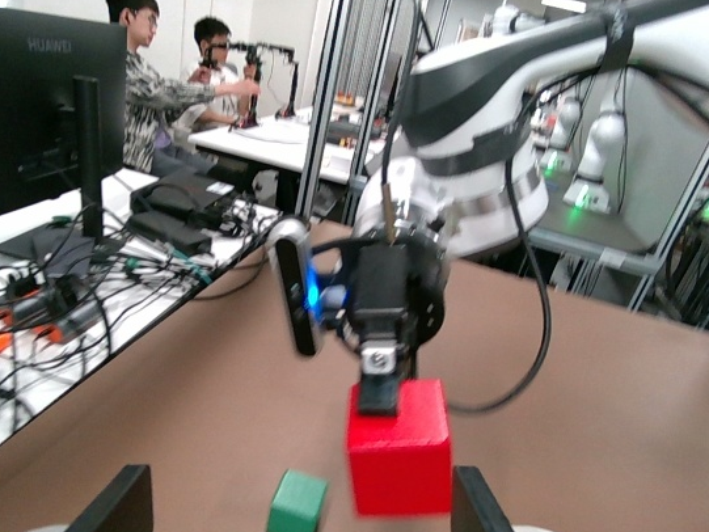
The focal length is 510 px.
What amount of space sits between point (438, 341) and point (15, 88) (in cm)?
83.6

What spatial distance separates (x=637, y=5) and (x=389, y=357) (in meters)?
0.337

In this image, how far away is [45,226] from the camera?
3.339ft

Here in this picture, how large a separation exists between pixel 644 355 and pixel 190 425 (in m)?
0.964

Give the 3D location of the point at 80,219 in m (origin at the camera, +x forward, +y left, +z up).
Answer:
(1.003, 0.552, 0.094)

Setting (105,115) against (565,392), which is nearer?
(565,392)

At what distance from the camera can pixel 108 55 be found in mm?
996

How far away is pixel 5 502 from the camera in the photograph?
472mm

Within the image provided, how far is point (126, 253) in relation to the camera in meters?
0.985

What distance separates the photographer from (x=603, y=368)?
1009 millimetres

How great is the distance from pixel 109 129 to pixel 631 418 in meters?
1.149

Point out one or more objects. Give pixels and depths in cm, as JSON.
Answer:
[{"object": "red block", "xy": [399, 464], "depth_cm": 30.8}]

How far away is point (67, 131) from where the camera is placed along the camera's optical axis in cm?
93.8

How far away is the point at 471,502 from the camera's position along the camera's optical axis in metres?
0.127

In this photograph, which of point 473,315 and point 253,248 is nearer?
point 473,315

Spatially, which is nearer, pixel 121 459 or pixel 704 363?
pixel 121 459

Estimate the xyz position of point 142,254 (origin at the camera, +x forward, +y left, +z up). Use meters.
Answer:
(1.011, 0.429, 0.022)

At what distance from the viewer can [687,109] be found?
17.52 inches
